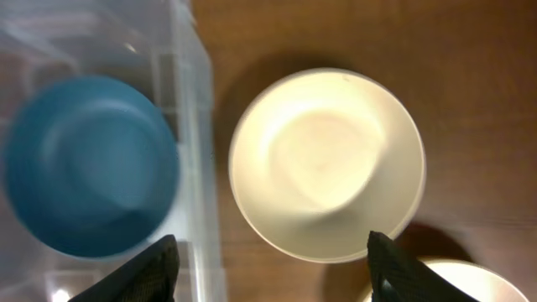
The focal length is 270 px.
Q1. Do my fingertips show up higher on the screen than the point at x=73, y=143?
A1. No.

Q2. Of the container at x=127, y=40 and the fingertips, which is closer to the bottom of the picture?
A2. The fingertips are nearer the bottom of the picture than the container at x=127, y=40.

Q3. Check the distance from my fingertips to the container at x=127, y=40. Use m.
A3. Looks like 0.298 m.

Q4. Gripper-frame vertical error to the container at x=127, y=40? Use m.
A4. It's 0.057 m up in the gripper's frame.

